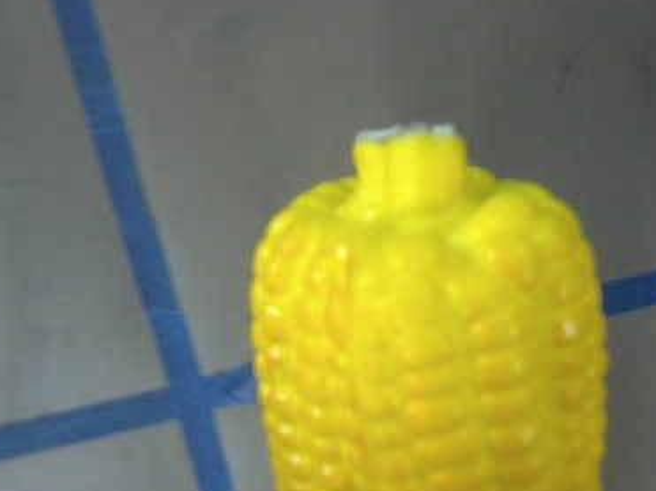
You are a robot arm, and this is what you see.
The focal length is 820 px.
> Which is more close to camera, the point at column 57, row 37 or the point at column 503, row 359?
point at column 503, row 359
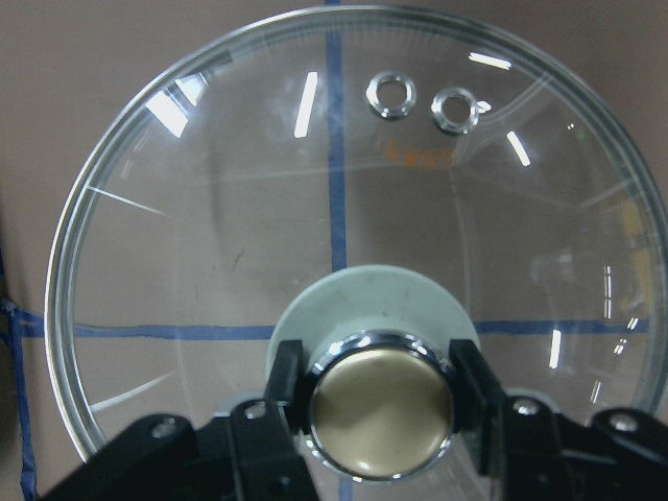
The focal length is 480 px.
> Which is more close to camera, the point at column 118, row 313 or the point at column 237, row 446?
point at column 237, row 446
